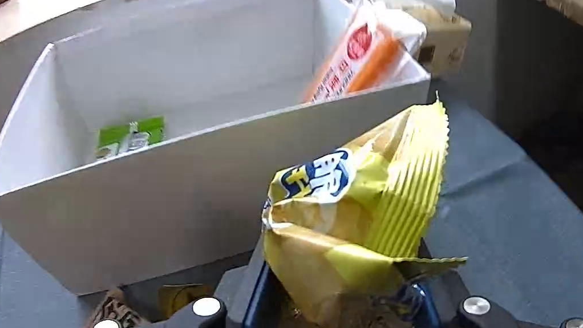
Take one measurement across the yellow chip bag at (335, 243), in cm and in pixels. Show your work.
True size: about 4.1 cm
Endpoints: (264, 252), (423, 233)
Apparent size = sqrt((423 - 264)^2 + (252 - 233)^2) = 160 px
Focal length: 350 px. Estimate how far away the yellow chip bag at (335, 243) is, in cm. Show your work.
Depth = focal length * true size / apparent size = 350 * 4.1 / 160 = 9.0 cm
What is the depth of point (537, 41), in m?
0.733
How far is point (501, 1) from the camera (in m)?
0.596
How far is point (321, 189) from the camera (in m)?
0.092
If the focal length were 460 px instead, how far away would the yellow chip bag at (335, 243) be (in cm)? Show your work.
Depth = focal length * true size / apparent size = 460 * 4.1 / 160 = 11.8 cm
